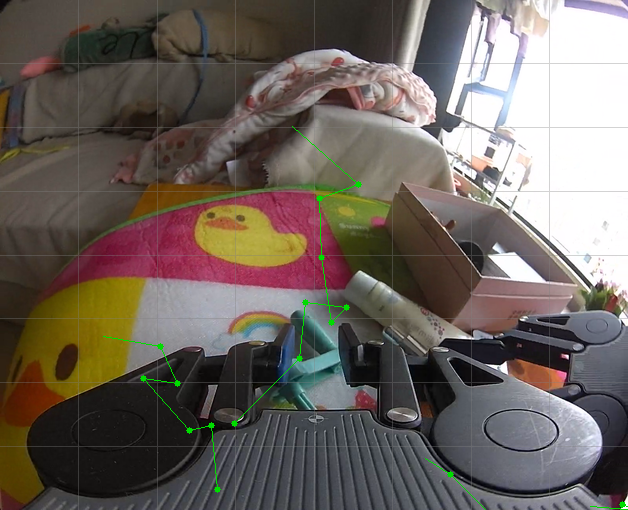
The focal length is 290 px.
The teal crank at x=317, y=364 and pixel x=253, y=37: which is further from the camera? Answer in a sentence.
Of the teal crank at x=317, y=364 and pixel x=253, y=37, the one sitting further away is pixel x=253, y=37.
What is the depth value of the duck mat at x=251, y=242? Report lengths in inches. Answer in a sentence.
The camera is separated from the duck mat at x=251, y=242 by 11 in.
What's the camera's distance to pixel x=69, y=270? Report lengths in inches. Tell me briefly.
In camera coordinates, pixel x=69, y=270 has a depth of 8 in.
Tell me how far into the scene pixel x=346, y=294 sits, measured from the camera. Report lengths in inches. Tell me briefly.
The image puts pixel x=346, y=294 at a depth of 9 in.
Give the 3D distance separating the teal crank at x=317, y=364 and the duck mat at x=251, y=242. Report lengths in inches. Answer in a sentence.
Going straight from the teal crank at x=317, y=364 to the duck mat at x=251, y=242 covers 6 in.
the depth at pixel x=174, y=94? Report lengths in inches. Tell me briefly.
Pixel x=174, y=94 appears at a camera distance of 31 in.
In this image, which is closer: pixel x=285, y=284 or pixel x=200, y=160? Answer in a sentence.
Of pixel x=200, y=160 and pixel x=285, y=284, the one nearer the lens is pixel x=285, y=284.
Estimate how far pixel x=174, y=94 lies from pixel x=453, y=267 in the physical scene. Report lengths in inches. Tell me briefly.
The distance of pixel x=453, y=267 from pixel x=174, y=94 is about 38 in.
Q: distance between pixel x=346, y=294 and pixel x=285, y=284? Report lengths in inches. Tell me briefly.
Going straight from pixel x=346, y=294 to pixel x=285, y=284 covers 2 in.
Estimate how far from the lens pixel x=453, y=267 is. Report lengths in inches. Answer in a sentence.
The estimated depth of pixel x=453, y=267 from the camera is 9 in.
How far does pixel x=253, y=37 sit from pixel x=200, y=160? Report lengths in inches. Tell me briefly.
The estimated distance from pixel x=253, y=37 to pixel x=200, y=160 is 26 in.
